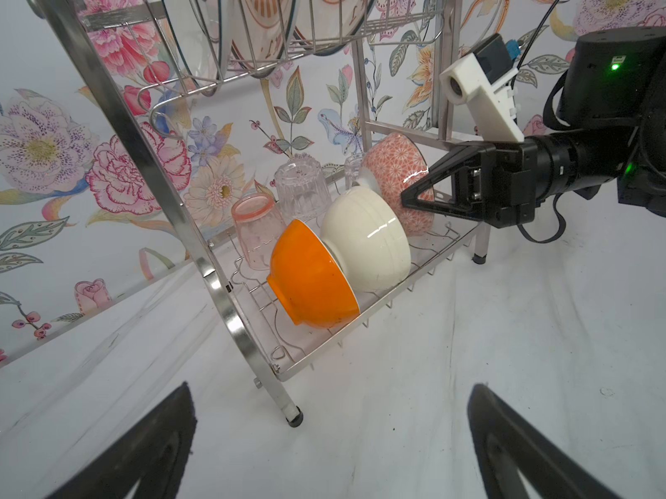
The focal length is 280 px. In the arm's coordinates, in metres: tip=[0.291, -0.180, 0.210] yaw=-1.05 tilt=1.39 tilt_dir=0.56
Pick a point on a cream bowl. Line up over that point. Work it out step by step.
Cream bowl: at (364, 241)
Going straight down, the gripper lands: below the picture
Error right in the picture ~ 0.021 m
Error up in the picture ~ 0.178 m
Picture right, in the arm's axes = (cos(yaw), sin(yaw)) = (cos(-1.05), sin(-1.05)) = (0.498, -0.867)
Picture up, in the arm's axes = (-sin(yaw), cos(yaw)) = (0.867, 0.498)
Move = error right * picture right + error up * picture up = 0.021 * (0.498, -0.867) + 0.178 * (0.867, 0.498) = (0.165, 0.070) m
New position = tip + move = (0.291, -0.180) + (0.165, 0.070) = (0.456, -0.110) m
Distance to move = sqrt(0.165**2 + 0.070**2) = 0.179 m
Already lined up (within 0.02 m)? 0.179 >= 0.02, so no
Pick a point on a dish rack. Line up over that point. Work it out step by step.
Dish rack: at (130, 142)
Going straight down, the gripper lands: below the picture
Error right in the picture ~ -0.115 m
Error up in the picture ~ 0.132 m
Picture right, in the arm's axes = (cos(yaw), sin(yaw)) = (cos(-1.05), sin(-1.05)) = (0.498, -0.867)
Picture up, in the arm's axes = (-sin(yaw), cos(yaw)) = (0.867, 0.498)
Move = error right * picture right + error up * picture up = -0.115 * (0.498, -0.867) + 0.132 * (0.867, 0.498) = (0.057, 0.165) m
New position = tip + move = (0.291, -0.180) + (0.057, 0.165) = (0.348, -0.015) m
Distance to move = sqrt(0.057**2 + 0.165**2) = 0.175 m
Already lined up (within 0.02 m)? 0.175 >= 0.02, so no
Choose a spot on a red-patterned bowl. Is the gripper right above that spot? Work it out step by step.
Red-patterned bowl: at (390, 173)
Going straight down, the gripper lands: below the picture
Error right in the picture ~ 0.058 m
Error up in the picture ~ 0.224 m
Picture right, in the arm's axes = (cos(yaw), sin(yaw)) = (cos(-1.05), sin(-1.05)) = (0.498, -0.867)
Picture up, in the arm's axes = (-sin(yaw), cos(yaw)) = (0.867, 0.498)
Move = error right * picture right + error up * picture up = 0.058 * (0.498, -0.867) + 0.224 * (0.867, 0.498) = (0.223, 0.061) m
New position = tip + move = (0.291, -0.180) + (0.223, 0.061) = (0.514, -0.119) m
Distance to move = sqrt(0.223**2 + 0.061**2) = 0.231 m
Lined up (within 0.02 m)? 0.231 >= 0.02, so no
